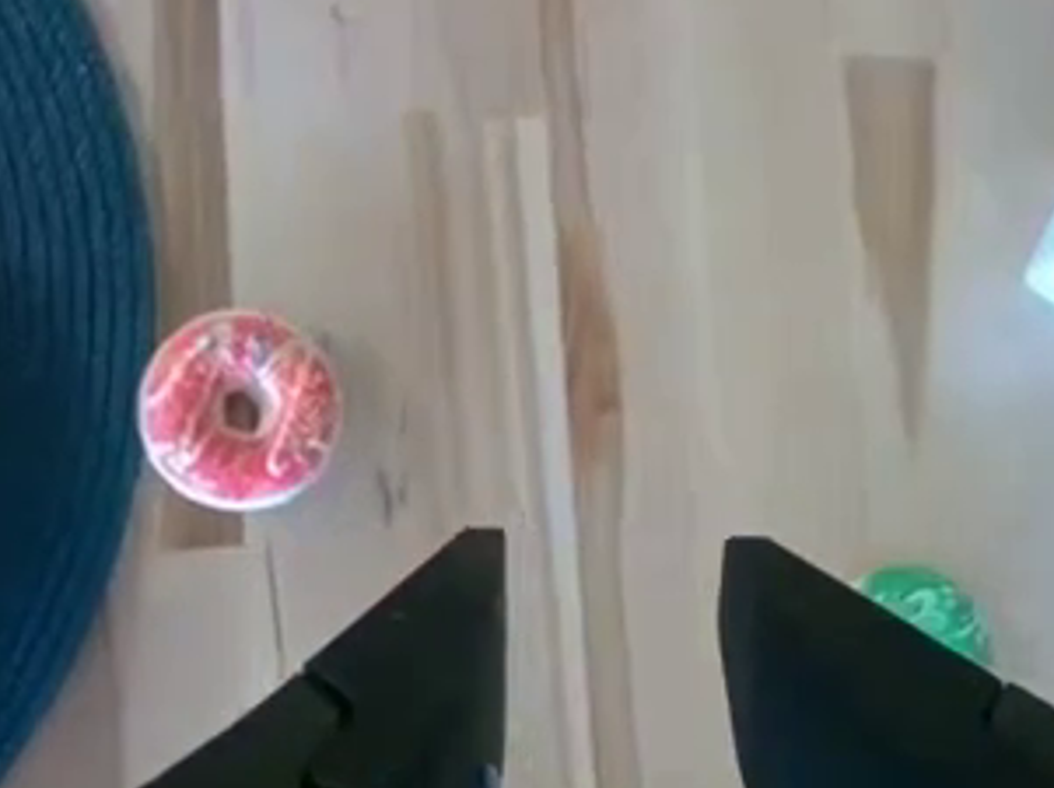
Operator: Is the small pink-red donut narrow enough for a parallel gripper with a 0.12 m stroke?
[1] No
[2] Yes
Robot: 2
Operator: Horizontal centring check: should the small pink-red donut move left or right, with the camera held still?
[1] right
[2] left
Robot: 1
